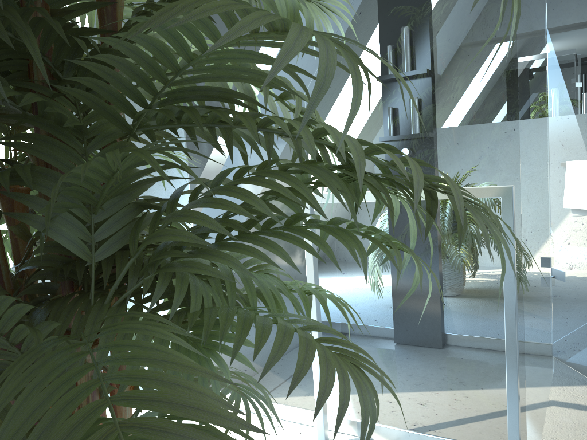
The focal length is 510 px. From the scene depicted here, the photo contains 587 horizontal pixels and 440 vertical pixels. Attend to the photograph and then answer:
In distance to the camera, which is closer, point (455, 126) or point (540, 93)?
point (455, 126)

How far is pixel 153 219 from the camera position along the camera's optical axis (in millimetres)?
532

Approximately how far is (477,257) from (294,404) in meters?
0.89

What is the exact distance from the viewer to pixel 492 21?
1.41 meters

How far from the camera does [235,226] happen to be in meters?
0.50

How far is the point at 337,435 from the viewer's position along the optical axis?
180 centimetres

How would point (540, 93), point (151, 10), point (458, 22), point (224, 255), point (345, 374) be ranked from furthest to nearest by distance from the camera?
1. point (540, 93)
2. point (458, 22)
3. point (151, 10)
4. point (224, 255)
5. point (345, 374)

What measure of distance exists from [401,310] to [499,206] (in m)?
0.45

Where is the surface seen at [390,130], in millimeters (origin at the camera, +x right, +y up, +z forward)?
(303, 281, 1592)

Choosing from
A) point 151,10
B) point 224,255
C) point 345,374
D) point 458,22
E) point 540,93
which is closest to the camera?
point 345,374

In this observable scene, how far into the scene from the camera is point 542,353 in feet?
7.80

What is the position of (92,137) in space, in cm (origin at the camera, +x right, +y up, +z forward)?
(-23, 9, 57)

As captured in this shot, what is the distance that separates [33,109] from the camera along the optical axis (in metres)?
0.56

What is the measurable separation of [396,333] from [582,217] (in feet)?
3.30

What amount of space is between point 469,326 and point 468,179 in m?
0.44

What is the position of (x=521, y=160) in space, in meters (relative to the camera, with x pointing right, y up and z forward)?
(1.05, 0.27, 2.33)

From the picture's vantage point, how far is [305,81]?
1721mm

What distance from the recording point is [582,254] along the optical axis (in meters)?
2.09

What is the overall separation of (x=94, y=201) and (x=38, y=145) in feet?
0.26

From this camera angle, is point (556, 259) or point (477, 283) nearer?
point (477, 283)

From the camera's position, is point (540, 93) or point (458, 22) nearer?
point (458, 22)

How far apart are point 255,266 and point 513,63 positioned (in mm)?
1112

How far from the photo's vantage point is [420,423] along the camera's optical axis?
1655 mm
